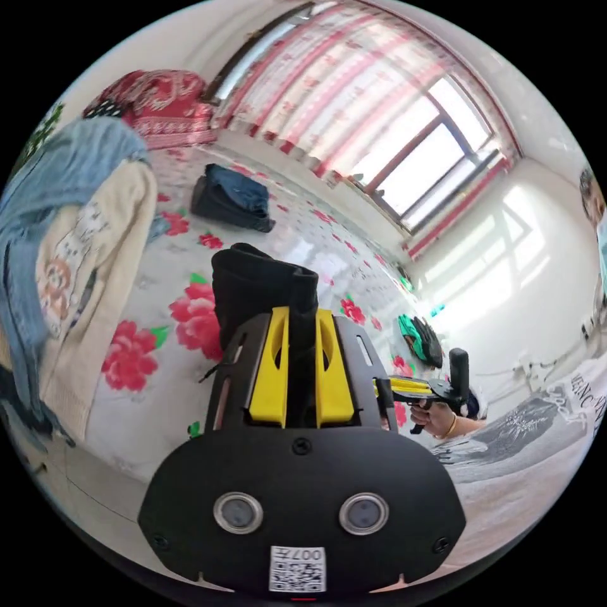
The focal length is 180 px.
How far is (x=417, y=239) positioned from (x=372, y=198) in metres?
0.829

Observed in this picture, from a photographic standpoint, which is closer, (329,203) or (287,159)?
(287,159)

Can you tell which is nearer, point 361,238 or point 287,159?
point 287,159

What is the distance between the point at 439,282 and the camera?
1.911 metres

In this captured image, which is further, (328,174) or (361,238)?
(361,238)

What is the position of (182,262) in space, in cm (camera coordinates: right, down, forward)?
(-35.9, -13.6, 43.9)

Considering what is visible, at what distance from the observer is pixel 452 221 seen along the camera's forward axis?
1668 mm

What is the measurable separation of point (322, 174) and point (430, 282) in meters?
1.919

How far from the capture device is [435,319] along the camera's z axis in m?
1.763

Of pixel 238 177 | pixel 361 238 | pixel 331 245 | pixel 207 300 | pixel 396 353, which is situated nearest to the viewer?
pixel 207 300

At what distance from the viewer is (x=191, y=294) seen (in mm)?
406

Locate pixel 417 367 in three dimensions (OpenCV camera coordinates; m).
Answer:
(0.706, 0.365, 0.941)

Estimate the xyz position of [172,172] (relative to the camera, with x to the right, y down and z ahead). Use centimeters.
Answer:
(-76.6, -79.2, 66.9)

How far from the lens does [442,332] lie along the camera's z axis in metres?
1.650

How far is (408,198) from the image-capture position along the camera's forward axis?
6.506ft

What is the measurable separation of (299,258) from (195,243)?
0.476 meters

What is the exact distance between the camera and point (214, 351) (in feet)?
1.183

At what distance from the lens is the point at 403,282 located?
208.3 centimetres

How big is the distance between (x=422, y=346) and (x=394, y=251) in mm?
1839

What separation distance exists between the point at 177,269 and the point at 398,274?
96.49 inches

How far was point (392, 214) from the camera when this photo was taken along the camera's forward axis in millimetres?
2118

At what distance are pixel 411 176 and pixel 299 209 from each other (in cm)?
180.2

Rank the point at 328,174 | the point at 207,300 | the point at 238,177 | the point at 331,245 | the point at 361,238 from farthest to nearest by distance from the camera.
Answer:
the point at 361,238 > the point at 328,174 > the point at 331,245 > the point at 238,177 > the point at 207,300
